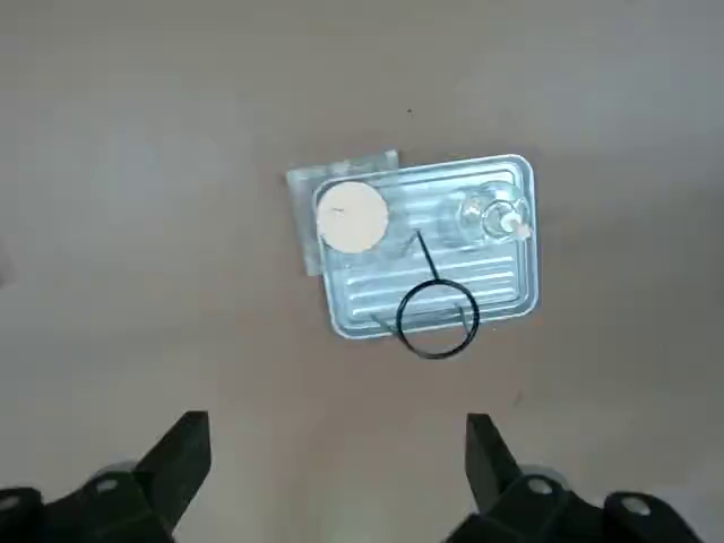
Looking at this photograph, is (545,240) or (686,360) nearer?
(545,240)

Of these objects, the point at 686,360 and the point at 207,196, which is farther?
the point at 686,360

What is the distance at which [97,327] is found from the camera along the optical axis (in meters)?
0.554

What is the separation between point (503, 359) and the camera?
576mm

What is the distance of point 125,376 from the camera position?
0.571 m

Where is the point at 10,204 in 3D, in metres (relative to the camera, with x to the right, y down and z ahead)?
(-0.416, -0.087, 0.513)

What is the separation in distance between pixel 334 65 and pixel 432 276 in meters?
0.268

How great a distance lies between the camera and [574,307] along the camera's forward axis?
1.835 ft

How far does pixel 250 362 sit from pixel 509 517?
52.0 centimetres

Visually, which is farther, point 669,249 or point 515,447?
point 515,447

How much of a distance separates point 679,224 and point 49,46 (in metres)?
0.754

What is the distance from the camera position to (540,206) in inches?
20.70

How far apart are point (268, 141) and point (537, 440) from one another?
0.531m

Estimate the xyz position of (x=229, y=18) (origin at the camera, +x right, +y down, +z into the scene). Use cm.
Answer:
(-14.5, -27.9, 46.8)

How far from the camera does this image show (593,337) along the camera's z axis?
0.571 meters

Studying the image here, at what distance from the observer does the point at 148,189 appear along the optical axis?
0.512m

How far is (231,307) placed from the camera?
1.807ft

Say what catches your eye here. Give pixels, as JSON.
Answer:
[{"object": "black wire tripod", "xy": [438, 320]}, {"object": "small clear alcohol lamp", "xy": [493, 217]}]
